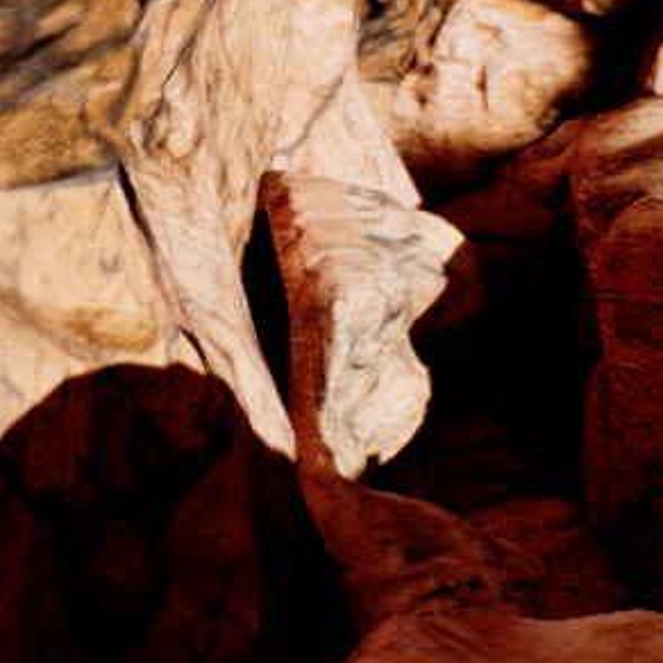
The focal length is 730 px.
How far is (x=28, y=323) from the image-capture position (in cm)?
948

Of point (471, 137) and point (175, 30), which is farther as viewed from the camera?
point (471, 137)

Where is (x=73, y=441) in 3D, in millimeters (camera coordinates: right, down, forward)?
(-3475, 1469, 9762)

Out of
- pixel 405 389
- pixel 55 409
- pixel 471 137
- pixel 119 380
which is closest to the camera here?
pixel 55 409

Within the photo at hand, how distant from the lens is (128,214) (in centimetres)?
1077

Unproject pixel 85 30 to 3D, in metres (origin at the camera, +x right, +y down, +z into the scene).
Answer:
(-2.81, -3.44, 7.58)

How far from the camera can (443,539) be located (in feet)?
45.9

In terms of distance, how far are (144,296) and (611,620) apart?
660cm

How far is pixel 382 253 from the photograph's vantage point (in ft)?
62.8

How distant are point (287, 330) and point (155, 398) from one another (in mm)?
9922

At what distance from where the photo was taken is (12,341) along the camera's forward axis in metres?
9.35

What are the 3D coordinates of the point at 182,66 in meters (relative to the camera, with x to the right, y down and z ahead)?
(-2.90, -5.20, 13.50)

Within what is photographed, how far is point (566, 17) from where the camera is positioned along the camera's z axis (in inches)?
1382

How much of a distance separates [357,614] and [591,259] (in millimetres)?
10948

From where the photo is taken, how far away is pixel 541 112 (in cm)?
3638

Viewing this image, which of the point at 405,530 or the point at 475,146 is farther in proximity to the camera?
the point at 475,146

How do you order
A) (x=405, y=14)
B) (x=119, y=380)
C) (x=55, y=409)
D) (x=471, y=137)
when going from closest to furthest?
1. (x=55, y=409)
2. (x=119, y=380)
3. (x=405, y=14)
4. (x=471, y=137)

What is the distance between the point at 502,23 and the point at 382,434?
80.0 feet

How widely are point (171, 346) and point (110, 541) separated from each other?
2.83 meters

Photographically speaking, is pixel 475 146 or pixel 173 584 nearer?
pixel 173 584

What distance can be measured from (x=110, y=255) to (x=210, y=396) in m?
3.15

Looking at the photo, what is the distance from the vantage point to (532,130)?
120ft

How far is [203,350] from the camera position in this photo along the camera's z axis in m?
12.2
